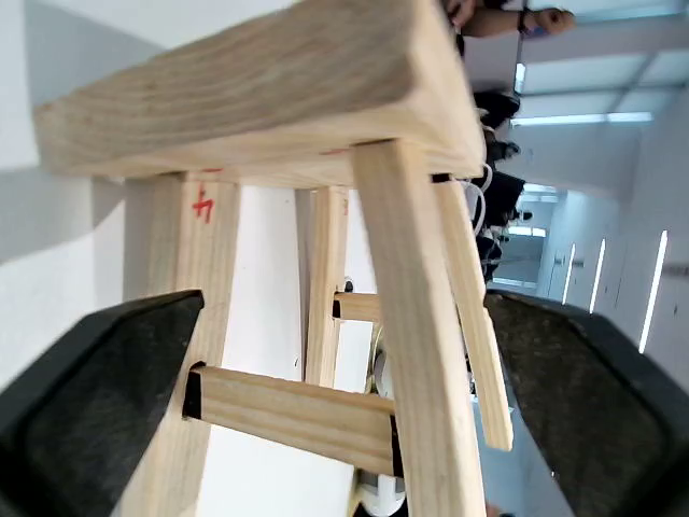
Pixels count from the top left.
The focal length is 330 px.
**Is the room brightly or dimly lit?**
The room is brightly lit.

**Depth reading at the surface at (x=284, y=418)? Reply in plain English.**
Measured from the camera, the surface at (x=284, y=418) is 122 mm away.

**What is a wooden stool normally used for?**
It is normally used for sitting on.

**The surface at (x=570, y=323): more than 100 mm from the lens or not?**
no

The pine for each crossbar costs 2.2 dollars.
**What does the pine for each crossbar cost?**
2.2 dollars

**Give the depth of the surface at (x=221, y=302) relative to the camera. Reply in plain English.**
The camera sees the surface at (x=221, y=302) at a depth of 142 mm.

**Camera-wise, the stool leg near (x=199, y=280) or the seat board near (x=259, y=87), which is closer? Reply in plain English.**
When the stool leg near (x=199, y=280) and the seat board near (x=259, y=87) are compared by distance to the camera, the closer is the seat board.

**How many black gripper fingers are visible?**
Two

